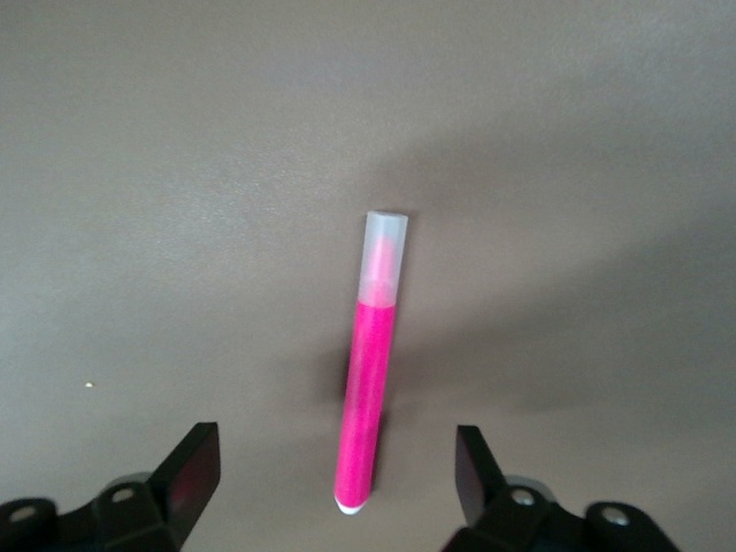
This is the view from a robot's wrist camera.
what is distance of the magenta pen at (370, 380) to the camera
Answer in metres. 0.179 m.
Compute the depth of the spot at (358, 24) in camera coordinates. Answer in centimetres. 16.0 cm.
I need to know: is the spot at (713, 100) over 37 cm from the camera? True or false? False.
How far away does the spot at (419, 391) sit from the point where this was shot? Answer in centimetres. 18.9 cm.
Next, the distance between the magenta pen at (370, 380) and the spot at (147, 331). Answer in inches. 4.1 in.
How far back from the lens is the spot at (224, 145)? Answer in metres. 0.176 m.
